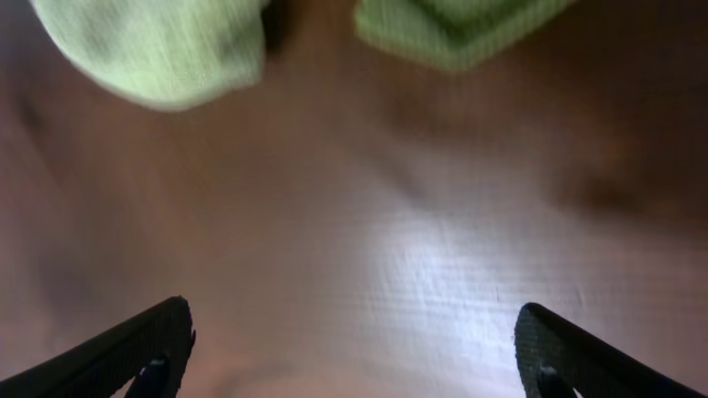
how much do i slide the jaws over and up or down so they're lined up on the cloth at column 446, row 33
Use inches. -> Shift it 1.2 inches to the right and 2.8 inches up.
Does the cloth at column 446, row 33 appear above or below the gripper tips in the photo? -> In the photo, the cloth at column 446, row 33 is above the gripper tips.
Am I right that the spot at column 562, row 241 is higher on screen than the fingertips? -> Yes.
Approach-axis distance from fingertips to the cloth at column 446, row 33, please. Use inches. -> Approx. 2.0 inches.
